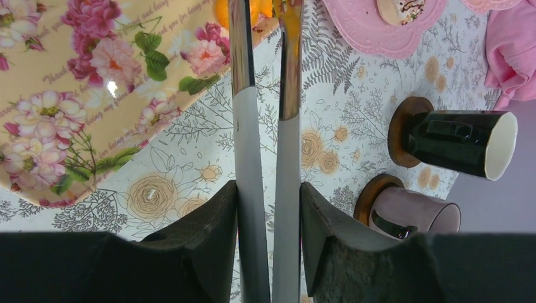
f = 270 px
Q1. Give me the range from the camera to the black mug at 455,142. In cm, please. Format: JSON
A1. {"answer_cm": 32.5}

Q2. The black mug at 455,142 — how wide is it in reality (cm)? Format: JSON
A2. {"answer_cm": 7.5}

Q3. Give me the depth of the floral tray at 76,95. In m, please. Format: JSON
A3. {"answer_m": 0.189}

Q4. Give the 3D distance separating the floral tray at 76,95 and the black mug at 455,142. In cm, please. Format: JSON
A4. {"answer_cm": 38.4}

